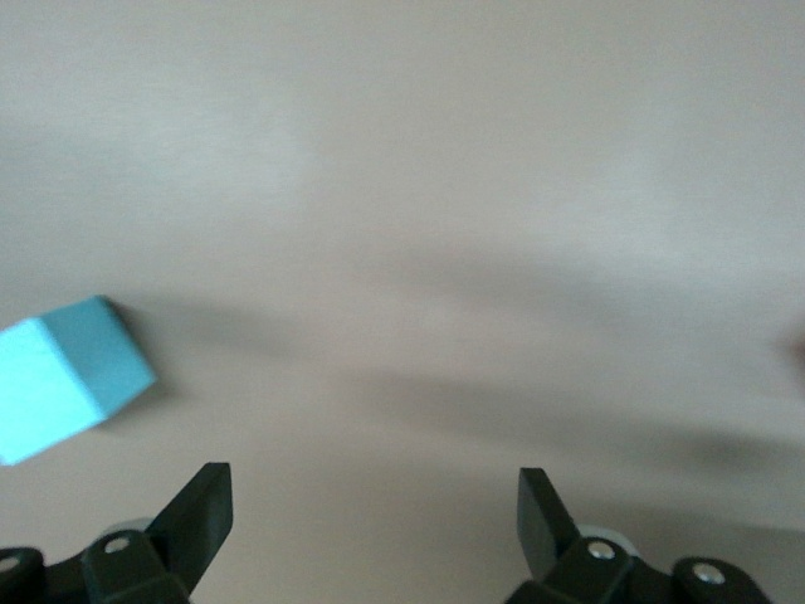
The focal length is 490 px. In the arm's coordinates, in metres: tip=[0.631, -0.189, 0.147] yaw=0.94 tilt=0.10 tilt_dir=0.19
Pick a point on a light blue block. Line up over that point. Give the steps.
Light blue block: at (62, 383)
Spot straight below the gripper: (372, 367)
Error right in the image ~ -0.157 m
Error up in the image ~ 0.014 m (as if seen from straight overhead; perspective puts the point's pixel below the landing spot)
Image right, in the arm's axes = (cos(yaw), sin(yaw)) = (cos(0.94), sin(0.94)) = (0.590, 0.808)
Image up, in the arm's axes = (-sin(yaw), cos(yaw)) = (-0.808, 0.590)
Move = error right * image right + error up * image up = -0.157 * (0.590, 0.808) + 0.014 * (-0.808, 0.590) = (-0.104, -0.119) m
Goal = tip + move = (0.631, -0.189) + (-0.104, -0.119) = (0.527, -0.308) m
Length of the move = sqrt((-0.104)**2 + (-0.119)**2) = 0.158 m
Lined up to begin with (within 0.02 m)? 0.158 >= 0.02, so no
